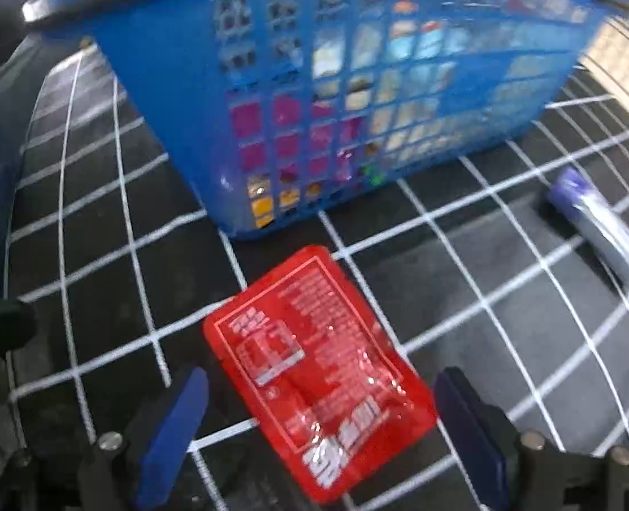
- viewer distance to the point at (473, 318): 14 cm
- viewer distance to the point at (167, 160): 18 cm
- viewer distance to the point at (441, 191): 17 cm
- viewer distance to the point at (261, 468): 11 cm
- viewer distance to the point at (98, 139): 20 cm
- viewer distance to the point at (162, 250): 16 cm
